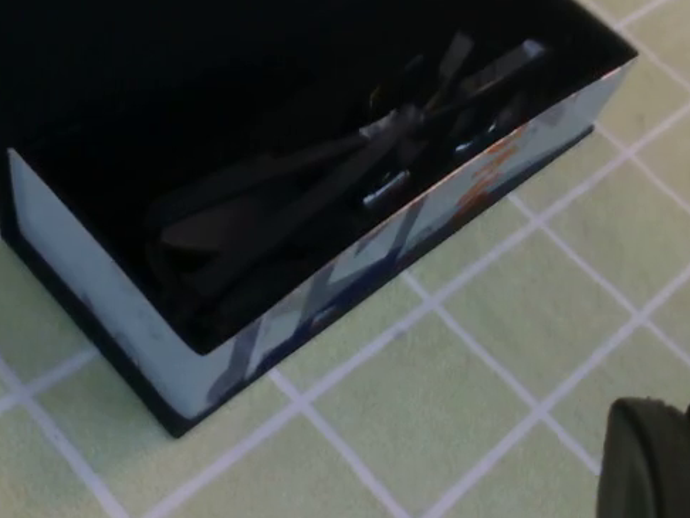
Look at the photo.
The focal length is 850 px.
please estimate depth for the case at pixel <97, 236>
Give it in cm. About 17.6 centimeters.
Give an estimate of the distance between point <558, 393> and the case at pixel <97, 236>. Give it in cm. About 11.9 centimeters.
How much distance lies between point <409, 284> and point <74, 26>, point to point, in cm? About 10.2 centimeters.
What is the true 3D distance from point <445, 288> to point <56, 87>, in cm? About 10.7 centimeters.
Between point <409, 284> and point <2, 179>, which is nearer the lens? Point <2, 179>.
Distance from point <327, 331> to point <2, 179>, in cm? About 8.2 centimeters.
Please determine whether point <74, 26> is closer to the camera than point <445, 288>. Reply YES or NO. YES.
